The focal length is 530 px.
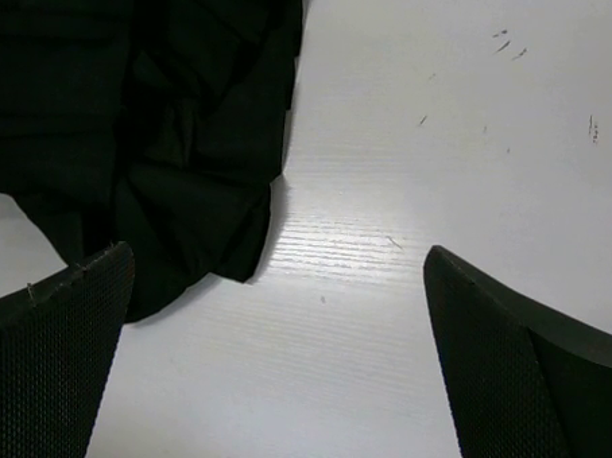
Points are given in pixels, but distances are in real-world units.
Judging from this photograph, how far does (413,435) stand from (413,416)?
0.042ft

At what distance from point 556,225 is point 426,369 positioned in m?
0.136

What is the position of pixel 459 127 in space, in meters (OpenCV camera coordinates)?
(0.116, -0.077, 0.398)

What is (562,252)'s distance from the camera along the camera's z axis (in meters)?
0.365

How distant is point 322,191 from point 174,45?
201 millimetres

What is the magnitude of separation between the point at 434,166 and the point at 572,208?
9.9cm

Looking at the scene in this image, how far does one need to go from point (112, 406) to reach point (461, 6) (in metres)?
0.454

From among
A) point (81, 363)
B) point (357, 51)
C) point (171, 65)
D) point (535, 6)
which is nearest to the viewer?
point (81, 363)

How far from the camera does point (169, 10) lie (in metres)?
0.485

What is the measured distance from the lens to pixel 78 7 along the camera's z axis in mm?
458

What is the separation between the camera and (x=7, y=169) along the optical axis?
0.472m

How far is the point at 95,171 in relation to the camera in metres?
0.457

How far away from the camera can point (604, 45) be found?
0.365m

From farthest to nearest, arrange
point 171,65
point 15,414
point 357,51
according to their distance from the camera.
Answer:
point 171,65
point 357,51
point 15,414

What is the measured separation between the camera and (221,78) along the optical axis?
0.463 meters

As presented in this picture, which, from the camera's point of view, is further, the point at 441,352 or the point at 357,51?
the point at 357,51

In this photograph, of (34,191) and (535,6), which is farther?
(34,191)

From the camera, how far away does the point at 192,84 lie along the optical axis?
469 mm

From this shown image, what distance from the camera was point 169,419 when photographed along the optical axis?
462 millimetres

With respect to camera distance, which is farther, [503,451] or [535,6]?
[535,6]

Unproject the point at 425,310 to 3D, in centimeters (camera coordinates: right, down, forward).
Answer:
(8.7, 5.9, 39.4)

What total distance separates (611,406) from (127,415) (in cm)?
48.0

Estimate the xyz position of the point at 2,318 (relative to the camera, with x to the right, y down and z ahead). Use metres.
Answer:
(-0.053, 0.016, 0.092)
